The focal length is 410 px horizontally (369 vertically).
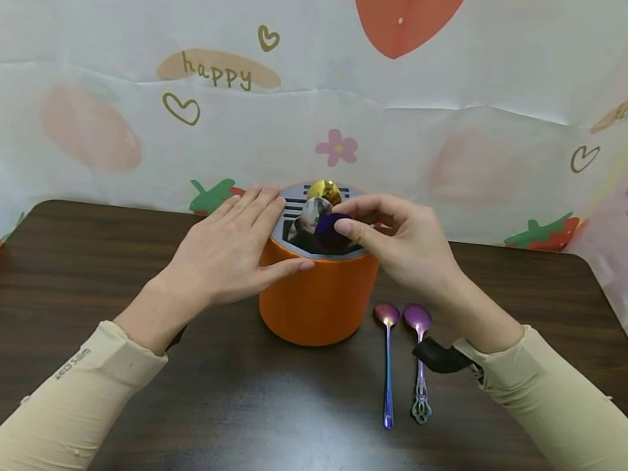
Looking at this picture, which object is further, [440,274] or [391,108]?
[391,108]

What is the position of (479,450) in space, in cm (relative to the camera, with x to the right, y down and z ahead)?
(20.4, 29.5, 48.0)

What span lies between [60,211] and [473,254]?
74.8 cm

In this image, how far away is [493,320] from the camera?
13.67 inches

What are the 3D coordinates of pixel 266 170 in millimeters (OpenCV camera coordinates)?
(-79, -119, 691)

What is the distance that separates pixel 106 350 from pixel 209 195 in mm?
434

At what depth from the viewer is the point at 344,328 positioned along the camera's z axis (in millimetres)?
545

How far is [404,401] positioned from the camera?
20.63 inches

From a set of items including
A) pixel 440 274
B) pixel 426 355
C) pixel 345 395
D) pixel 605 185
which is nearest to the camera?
pixel 440 274

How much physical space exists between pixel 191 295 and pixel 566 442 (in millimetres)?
350

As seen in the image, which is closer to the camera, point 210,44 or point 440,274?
point 440,274

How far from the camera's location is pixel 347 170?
67.6cm

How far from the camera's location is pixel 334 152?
26.22 inches

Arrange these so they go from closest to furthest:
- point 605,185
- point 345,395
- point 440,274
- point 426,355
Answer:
point 440,274, point 426,355, point 345,395, point 605,185

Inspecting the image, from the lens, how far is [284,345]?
57.5cm

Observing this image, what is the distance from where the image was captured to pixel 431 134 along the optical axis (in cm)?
60.1

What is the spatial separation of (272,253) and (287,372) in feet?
0.694

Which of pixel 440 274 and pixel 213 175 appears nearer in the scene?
pixel 440 274

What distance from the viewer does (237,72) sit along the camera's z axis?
0.543m

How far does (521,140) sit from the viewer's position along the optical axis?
1.960 feet

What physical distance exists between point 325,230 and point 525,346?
0.212 metres

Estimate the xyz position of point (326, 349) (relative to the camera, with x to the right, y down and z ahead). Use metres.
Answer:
(0.018, 0.183, 0.578)

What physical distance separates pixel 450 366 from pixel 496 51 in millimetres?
417
